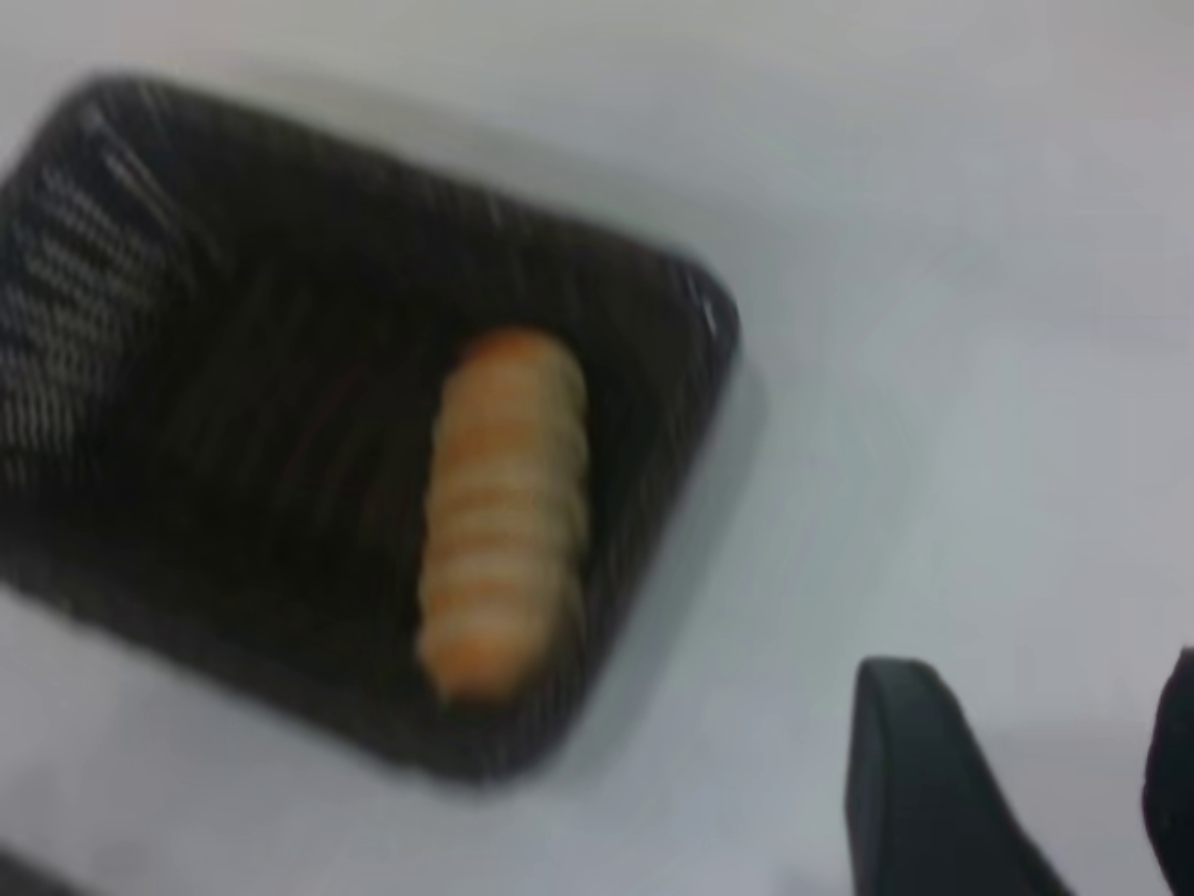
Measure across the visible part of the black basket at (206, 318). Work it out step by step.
Real size ≈ 19.2 cm
Edges: (220, 680), (407, 162)
Size in pixels = sqrt((407 - 220)^2 + (680 - 162)^2) = 551 px
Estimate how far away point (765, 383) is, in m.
0.473
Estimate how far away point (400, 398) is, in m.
0.498
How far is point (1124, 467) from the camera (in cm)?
43.6
